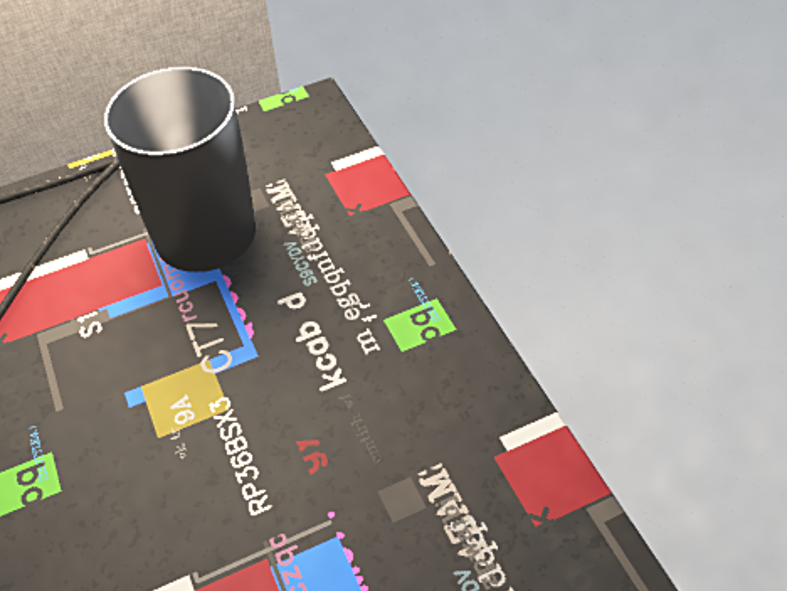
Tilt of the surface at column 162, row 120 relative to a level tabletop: 89°
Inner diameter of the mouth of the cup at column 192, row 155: 74 mm
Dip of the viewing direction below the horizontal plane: 53°
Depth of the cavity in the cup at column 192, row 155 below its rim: 108 mm
